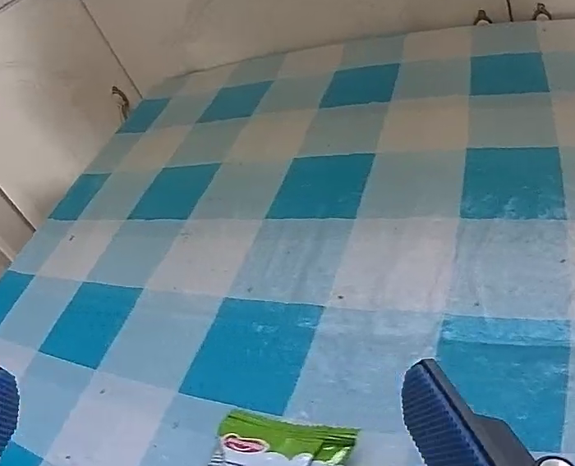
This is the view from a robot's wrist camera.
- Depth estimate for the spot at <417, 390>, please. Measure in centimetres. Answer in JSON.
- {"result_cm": 10.9}
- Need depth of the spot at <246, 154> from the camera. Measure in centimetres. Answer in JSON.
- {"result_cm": 34.3}
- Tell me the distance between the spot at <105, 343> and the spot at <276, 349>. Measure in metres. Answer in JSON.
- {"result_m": 0.100}
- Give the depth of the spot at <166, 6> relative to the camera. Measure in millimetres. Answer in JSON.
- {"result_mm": 439}
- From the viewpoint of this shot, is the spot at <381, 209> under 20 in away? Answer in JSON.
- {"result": true}
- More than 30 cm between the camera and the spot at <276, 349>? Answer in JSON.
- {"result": false}
